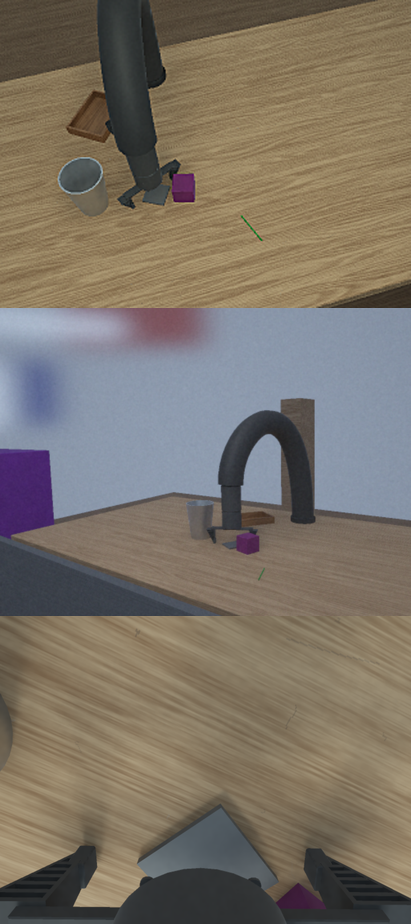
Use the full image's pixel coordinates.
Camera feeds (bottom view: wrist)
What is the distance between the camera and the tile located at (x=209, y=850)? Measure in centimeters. 15.4 cm
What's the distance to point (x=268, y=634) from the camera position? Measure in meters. 0.130 m
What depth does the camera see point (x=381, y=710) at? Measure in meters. 0.140 m
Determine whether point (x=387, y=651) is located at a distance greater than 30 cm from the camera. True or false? false
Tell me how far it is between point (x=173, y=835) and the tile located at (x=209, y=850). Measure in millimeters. 19 mm
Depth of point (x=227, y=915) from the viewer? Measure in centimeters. 8.0 cm
